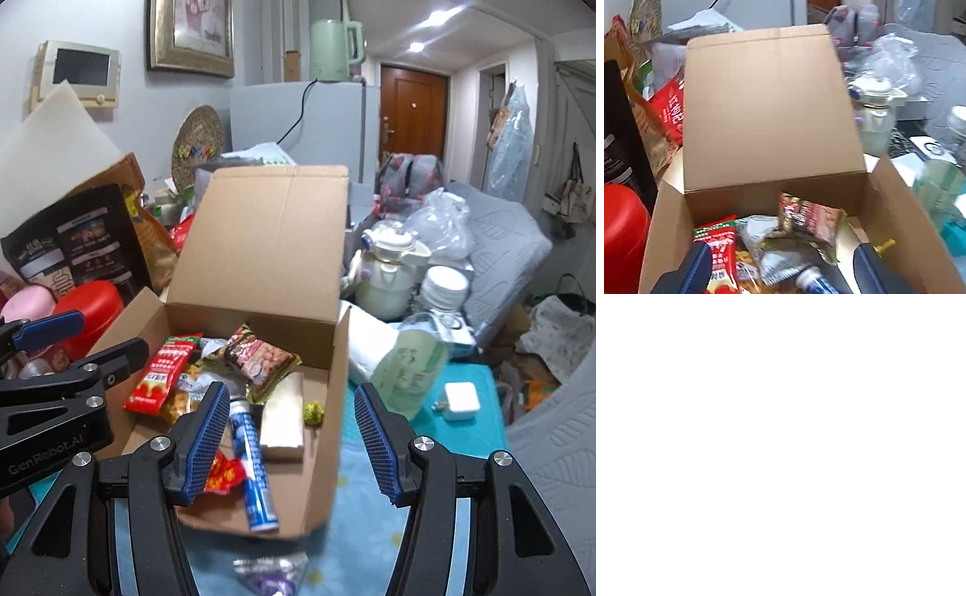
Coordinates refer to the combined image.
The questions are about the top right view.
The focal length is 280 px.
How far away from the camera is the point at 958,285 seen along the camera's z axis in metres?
0.174

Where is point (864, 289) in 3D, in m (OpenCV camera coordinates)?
(0.031, 0.053, 0.093)

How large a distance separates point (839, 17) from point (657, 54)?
1.467 ft

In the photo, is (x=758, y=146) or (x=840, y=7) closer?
(x=758, y=146)

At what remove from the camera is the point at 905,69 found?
57.0cm

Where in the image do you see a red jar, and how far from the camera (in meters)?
(604, 236), 0.189 meters

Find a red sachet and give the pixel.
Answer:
[718,278]

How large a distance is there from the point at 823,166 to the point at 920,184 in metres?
0.128

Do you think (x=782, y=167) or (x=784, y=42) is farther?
(x=784, y=42)

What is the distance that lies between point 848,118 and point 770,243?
19.0 cm

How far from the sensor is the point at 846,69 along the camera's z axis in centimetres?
67.6

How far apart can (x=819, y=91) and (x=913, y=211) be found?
20.3 centimetres

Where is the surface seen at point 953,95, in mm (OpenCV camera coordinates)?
(405, -131, 577)

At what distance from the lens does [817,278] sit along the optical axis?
277 millimetres

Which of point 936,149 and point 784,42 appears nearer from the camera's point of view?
point 784,42

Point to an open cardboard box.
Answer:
(772, 121)

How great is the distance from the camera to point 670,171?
38.8cm

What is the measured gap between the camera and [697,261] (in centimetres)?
9.6

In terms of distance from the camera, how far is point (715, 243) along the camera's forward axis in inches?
11.71

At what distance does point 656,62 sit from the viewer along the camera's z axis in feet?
1.567

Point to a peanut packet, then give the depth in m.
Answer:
(810,218), 0.280 m
